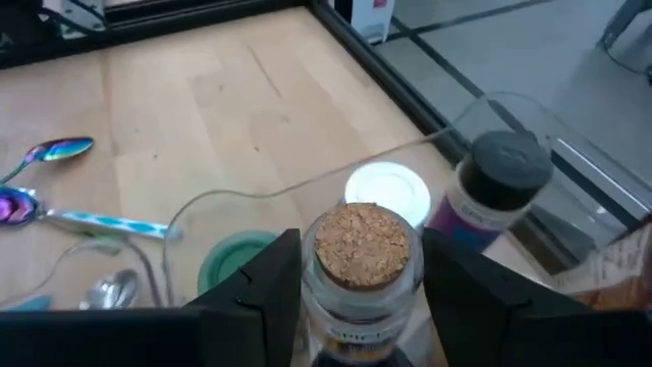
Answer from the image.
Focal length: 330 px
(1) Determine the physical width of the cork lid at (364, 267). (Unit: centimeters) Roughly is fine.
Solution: Around 3cm, I'd say.
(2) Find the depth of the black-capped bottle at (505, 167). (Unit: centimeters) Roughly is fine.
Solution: The camera is 18cm from the black-capped bottle at (505, 167).
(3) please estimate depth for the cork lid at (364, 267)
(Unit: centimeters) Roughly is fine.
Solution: Its depth is about 9cm.
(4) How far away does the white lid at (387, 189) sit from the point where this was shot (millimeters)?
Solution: It's 177mm away.
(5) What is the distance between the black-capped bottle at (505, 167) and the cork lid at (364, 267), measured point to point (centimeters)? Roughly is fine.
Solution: roughly 13cm
